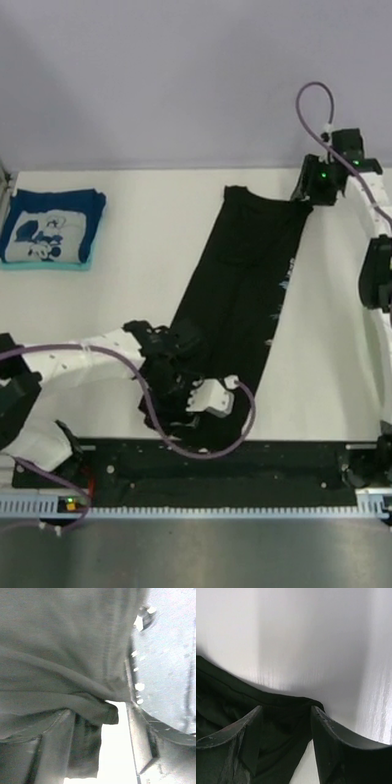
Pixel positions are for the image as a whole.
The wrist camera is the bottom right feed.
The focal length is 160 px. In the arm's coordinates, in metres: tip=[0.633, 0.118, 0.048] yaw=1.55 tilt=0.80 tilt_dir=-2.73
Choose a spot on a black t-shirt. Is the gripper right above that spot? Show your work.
Black t-shirt: at (210, 694)
Spot straight below the gripper: (291, 706)
Error right in the picture ~ -0.104 m
Error up in the picture ~ 0.003 m
Picture right, in the arm's axes = (cos(yaw), sin(yaw)) = (cos(1.55), sin(1.55)) = (0.021, 1.000)
Picture up, in the arm's axes = (-sin(yaw), cos(yaw)) = (-1.000, 0.021)
Move = error right * picture right + error up * picture up = -0.104 * (0.021, 1.000) + 0.003 * (-1.000, 0.021) = (-0.005, -0.104) m
Target = tip + move = (0.633, 0.118) + (-0.005, -0.104) = (0.628, 0.014) m
Distance to move = sqrt((-0.005)**2 + (-0.104)**2) = 0.104 m
Lined up (within 0.02 m)? 0.104 >= 0.02, so no
